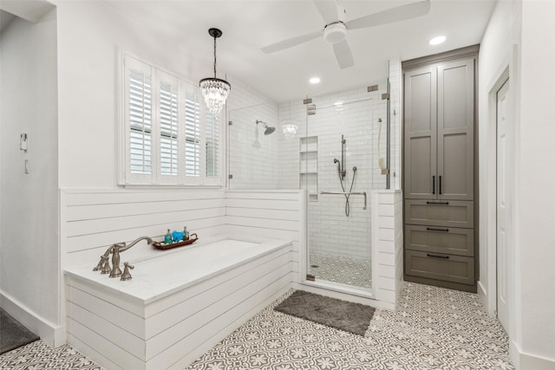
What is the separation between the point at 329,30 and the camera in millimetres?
1842

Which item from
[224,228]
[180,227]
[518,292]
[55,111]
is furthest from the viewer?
[224,228]

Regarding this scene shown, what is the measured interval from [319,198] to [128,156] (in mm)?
1966

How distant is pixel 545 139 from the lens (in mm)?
1569

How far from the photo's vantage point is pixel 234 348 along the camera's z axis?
1870 millimetres

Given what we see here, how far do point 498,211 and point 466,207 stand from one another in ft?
1.93

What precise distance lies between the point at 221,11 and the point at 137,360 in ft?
8.90

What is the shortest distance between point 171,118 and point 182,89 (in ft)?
1.25

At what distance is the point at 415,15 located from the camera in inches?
67.4

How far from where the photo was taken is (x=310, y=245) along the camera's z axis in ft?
9.95

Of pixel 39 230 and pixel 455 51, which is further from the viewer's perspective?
pixel 455 51

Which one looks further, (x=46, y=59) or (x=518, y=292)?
(x=46, y=59)

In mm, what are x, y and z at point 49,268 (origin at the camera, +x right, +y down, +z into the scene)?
(-1727, 631, 1991)

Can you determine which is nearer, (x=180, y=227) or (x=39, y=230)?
(x=39, y=230)

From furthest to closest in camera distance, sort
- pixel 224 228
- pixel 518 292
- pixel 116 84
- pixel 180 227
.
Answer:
pixel 224 228 → pixel 180 227 → pixel 116 84 → pixel 518 292

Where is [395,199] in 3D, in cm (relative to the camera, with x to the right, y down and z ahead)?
(117, 15, 260)

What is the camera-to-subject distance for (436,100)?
3.06 meters

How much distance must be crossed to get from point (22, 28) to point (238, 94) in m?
2.24

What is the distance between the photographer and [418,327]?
216 cm

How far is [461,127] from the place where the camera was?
2.93 m

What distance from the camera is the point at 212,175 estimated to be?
331 centimetres

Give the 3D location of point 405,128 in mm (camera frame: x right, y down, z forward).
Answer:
(1570, -692, 3223)

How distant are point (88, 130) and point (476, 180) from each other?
3804mm
